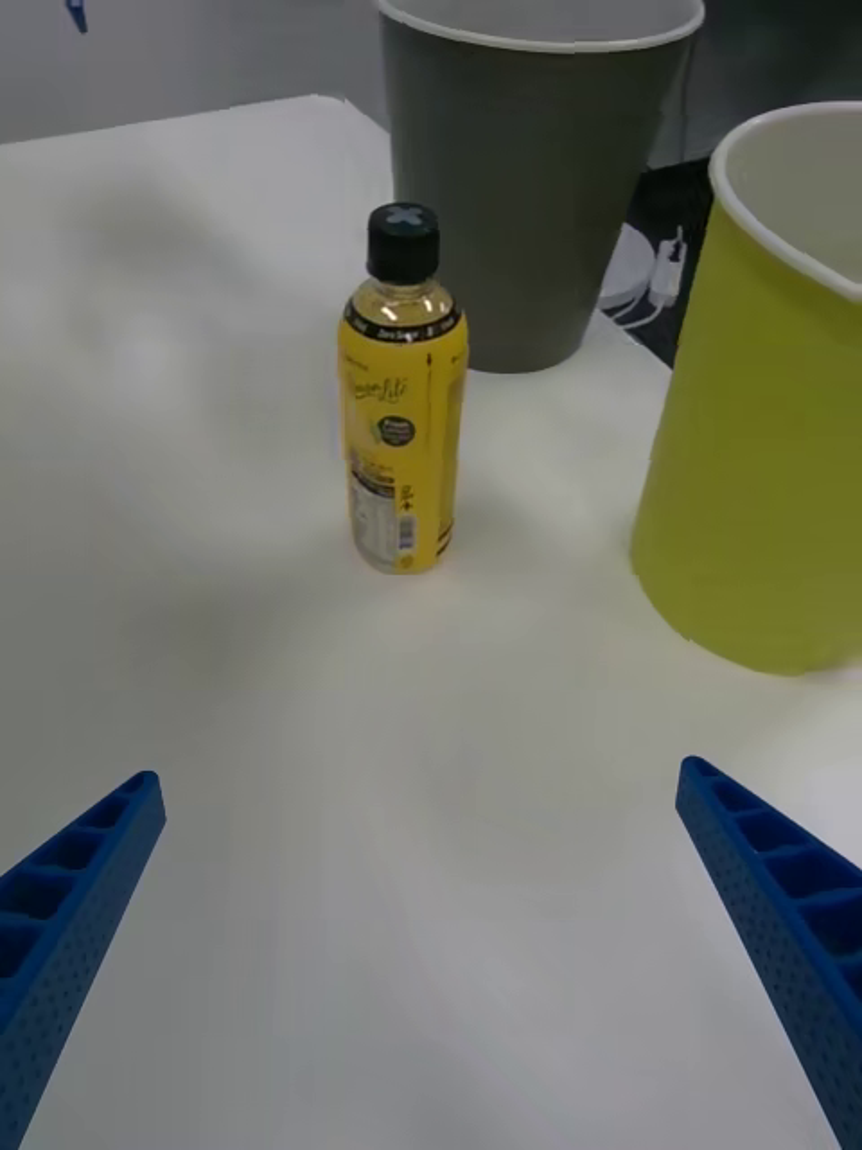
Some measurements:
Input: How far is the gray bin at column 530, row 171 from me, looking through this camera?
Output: 433 millimetres
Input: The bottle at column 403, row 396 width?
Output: 61 millimetres
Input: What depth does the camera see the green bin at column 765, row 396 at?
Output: 289 millimetres
